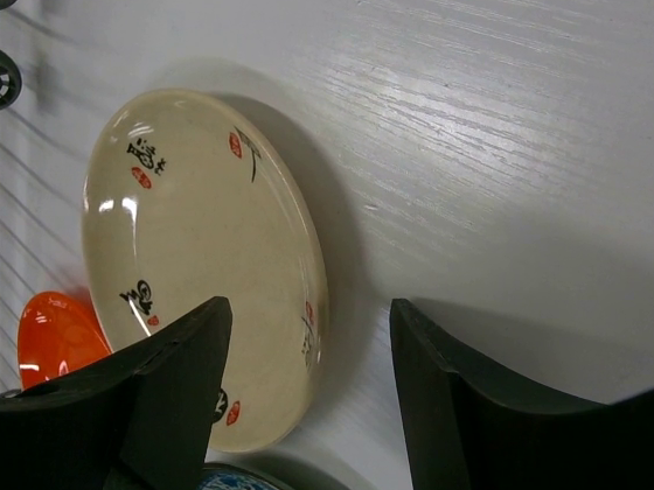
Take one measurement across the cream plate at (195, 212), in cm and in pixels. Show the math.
True span: about 14.9 cm
Edge pixels: (150, 93), (260, 446)
Apparent span = sqrt((260 - 150)^2 + (446 - 93)^2) = 370 px
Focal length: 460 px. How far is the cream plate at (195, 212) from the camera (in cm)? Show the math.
Depth = focal length * true span / apparent span = 460 * 14.9 / 370 = 18.5 cm
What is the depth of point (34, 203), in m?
0.295
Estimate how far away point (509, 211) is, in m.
0.124
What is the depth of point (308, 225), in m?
0.156
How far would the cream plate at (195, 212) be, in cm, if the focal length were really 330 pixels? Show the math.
Depth = focal length * true span / apparent span = 330 * 14.9 / 370 = 13.3 cm
